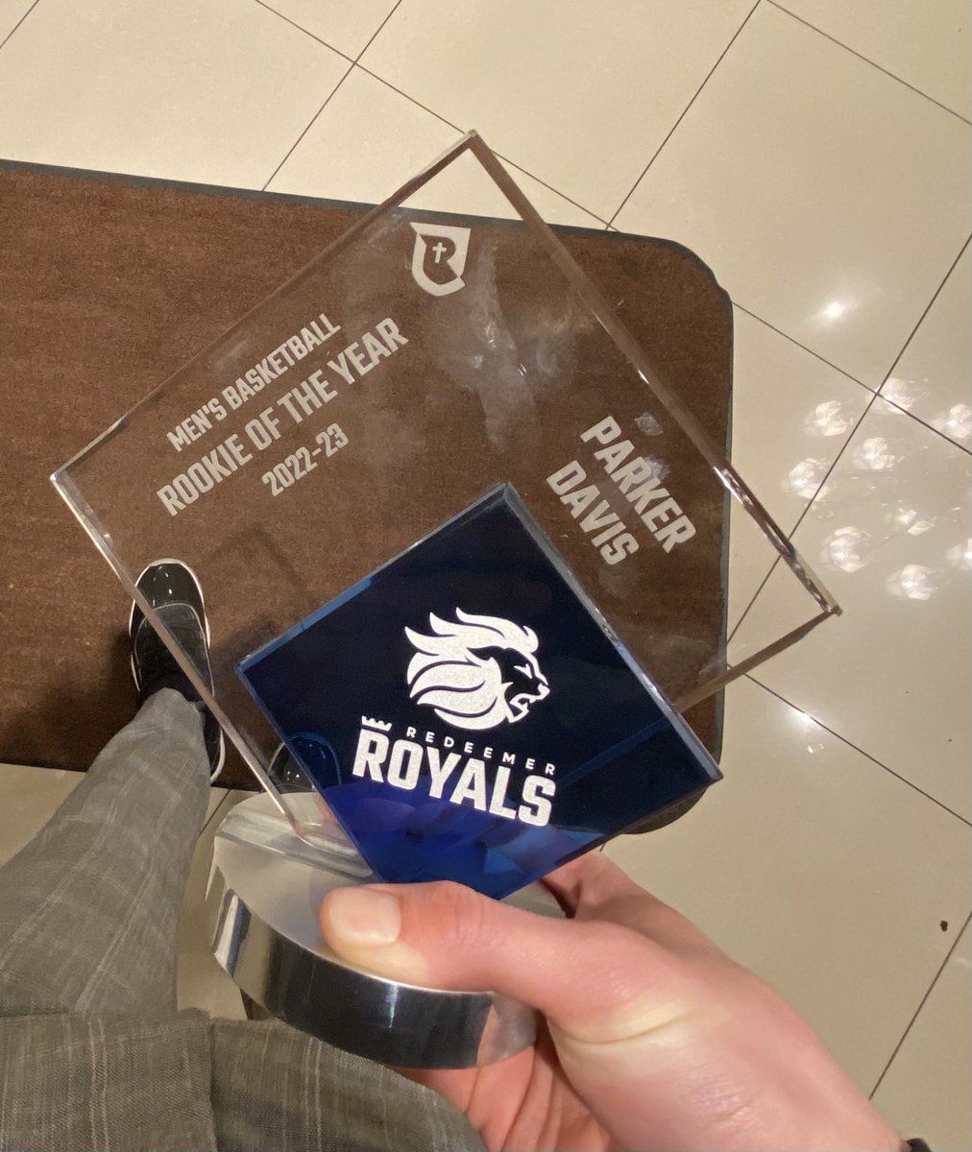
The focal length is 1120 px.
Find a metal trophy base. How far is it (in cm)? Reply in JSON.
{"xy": [324, 980], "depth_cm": 23.8}
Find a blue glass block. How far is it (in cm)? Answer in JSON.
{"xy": [473, 709], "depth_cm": 26.8}
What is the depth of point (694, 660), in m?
0.291
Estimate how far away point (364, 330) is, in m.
0.339
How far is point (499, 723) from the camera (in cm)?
26.7
